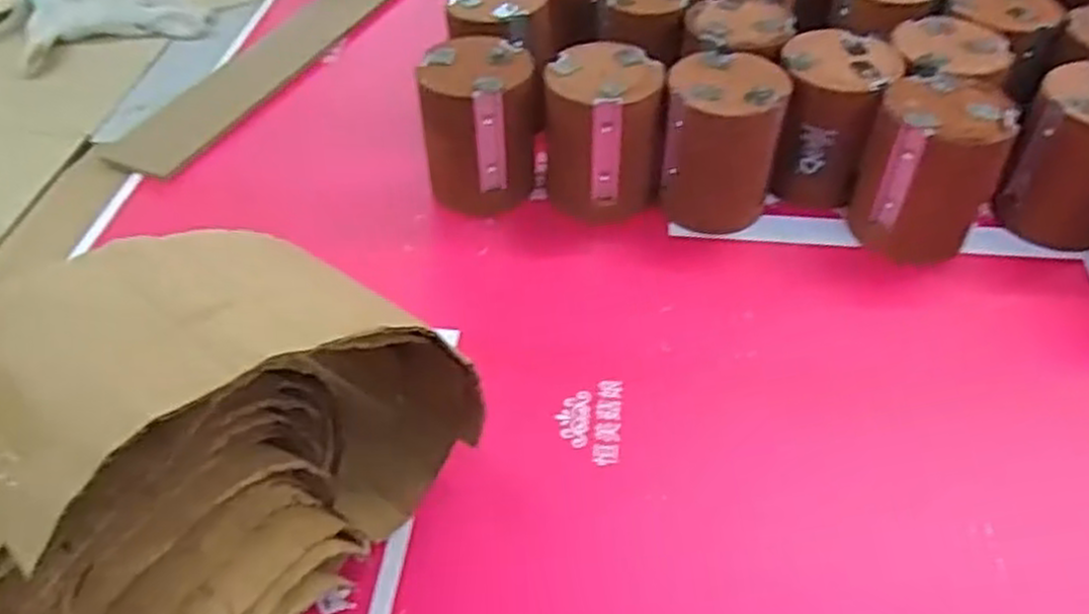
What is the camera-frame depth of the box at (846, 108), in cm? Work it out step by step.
Edges: (837, 28), (837, 207)
Physical size across the view: about 12.9 cm
Apparent size = 207 - 28 = 179 px
Focal length: about 800 px
Distance = focal length * physical size / apparent size = 800 * 12.9 / 179 = 57.7 cm
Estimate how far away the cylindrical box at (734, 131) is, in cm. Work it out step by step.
Edges: (720, 52), (720, 235)
Physical size across the view: about 12.8 cm
Apparent size = 235 - 52 = 183 px
Distance = focal length * physical size / apparent size = 800 * 12.8 / 183 = 56.0 cm
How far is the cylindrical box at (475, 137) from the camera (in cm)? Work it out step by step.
Edges: (477, 36), (477, 216)
Physical size across the view: about 13.0 cm
Apparent size = 216 - 36 = 180 px
Distance = focal length * physical size / apparent size = 800 * 13.0 / 180 = 57.8 cm
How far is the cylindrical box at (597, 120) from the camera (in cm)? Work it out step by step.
Edges: (602, 40), (602, 221)
Physical size across the view: about 12.8 cm
Apparent size = 221 - 40 = 181 px
Distance = focal length * physical size / apparent size = 800 * 12.8 / 181 = 56.6 cm
